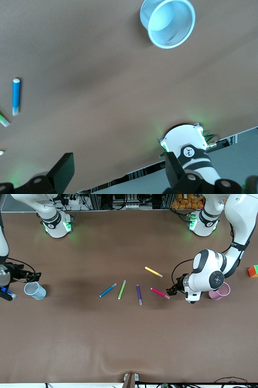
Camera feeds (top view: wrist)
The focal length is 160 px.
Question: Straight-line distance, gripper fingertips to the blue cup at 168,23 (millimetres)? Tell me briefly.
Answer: It's 329 millimetres.

